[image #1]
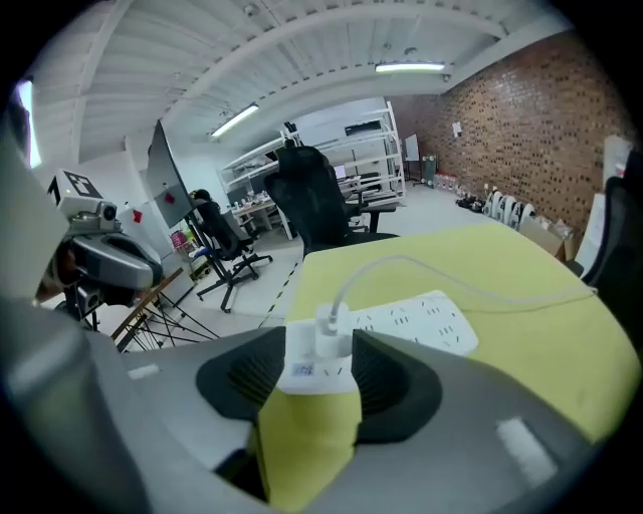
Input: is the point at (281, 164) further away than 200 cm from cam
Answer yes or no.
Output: no
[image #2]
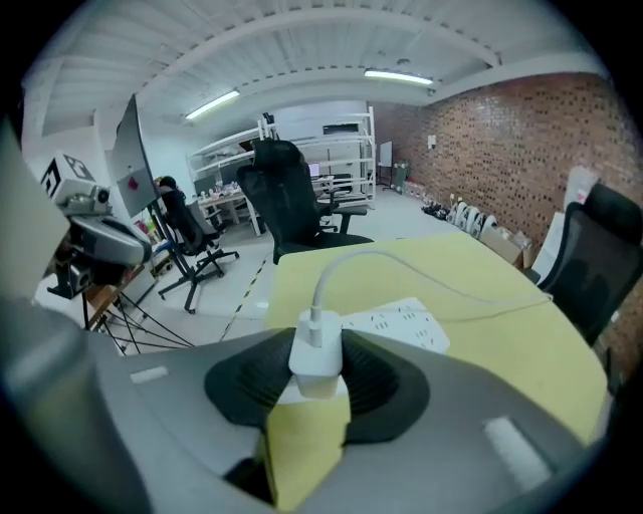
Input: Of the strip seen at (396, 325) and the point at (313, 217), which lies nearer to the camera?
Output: the strip seen at (396, 325)
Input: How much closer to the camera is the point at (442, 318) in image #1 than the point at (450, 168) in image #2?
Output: 206 cm
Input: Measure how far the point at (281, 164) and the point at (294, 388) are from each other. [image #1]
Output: 86 cm
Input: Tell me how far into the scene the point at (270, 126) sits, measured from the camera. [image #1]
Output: 311 cm
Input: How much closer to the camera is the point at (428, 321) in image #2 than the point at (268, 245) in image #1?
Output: 252 cm
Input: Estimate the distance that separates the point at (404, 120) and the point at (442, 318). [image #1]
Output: 675 cm
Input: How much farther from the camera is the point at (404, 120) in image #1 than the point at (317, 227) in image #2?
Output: 281 cm
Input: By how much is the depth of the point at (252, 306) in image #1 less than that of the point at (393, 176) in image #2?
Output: 306 cm
